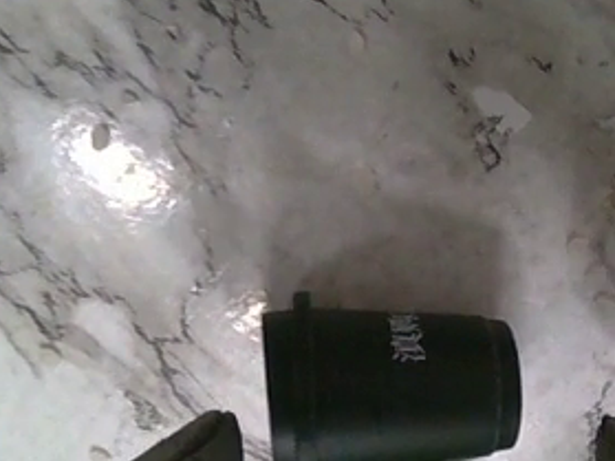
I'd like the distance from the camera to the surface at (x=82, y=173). 16.7 centimetres
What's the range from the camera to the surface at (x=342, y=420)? 13.7 centimetres
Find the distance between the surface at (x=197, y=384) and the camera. 17.7 centimetres
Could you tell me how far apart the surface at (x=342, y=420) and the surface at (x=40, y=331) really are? 7.2 centimetres
